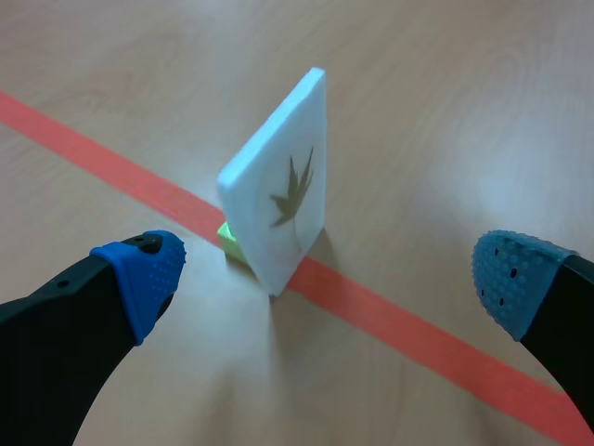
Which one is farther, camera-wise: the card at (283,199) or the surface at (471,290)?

It's the surface at (471,290).

